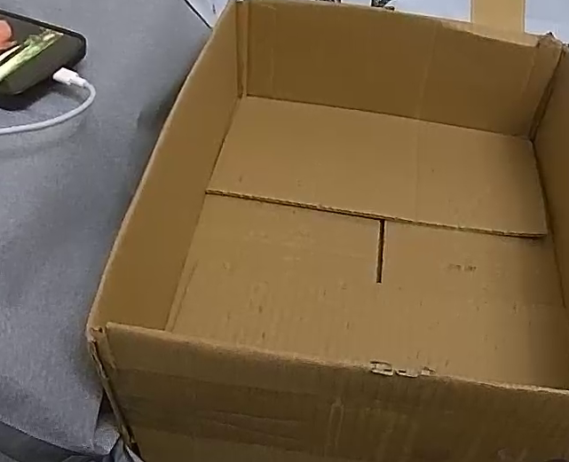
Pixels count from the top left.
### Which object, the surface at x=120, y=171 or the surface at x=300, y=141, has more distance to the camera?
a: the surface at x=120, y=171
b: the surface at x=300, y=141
b

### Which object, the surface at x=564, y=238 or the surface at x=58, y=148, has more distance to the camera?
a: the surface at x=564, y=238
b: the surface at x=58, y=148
a

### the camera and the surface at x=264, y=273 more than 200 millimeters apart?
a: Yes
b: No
a

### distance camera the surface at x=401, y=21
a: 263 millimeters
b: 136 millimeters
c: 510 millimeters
c

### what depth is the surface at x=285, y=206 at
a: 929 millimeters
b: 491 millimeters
b

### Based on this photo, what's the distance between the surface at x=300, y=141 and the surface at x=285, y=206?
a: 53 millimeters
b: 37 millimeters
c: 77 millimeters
c

